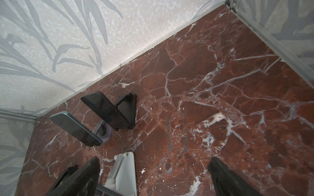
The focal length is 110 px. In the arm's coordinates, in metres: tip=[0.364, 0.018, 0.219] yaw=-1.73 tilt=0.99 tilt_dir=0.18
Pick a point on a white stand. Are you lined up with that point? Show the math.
White stand: at (125, 171)
Where the gripper would land if it went straight down: (191, 157)
Offset right in the image: about -0.183 m
Offset up in the image: about -0.034 m
Image right, in the arm's axes = (cos(yaw), sin(yaw)) = (cos(-1.73), sin(-1.73)) = (-0.159, -0.987)
Image up, in the arm's axes = (-sin(yaw), cos(yaw)) = (0.987, -0.159)
Move = offset right * image right + offset up * image up = -0.183 * (-0.159, -0.987) + (-0.034) * (0.987, -0.159) = (-0.004, 0.186) m
Goal = tip + move = (0.364, 0.018) + (-0.004, 0.186) = (0.360, 0.204) m
Length of the move = sqrt((-0.004)^2 + 0.186^2) = 0.186 m
Lined up (within 0.02 m)? 0.186 >= 0.02, so no
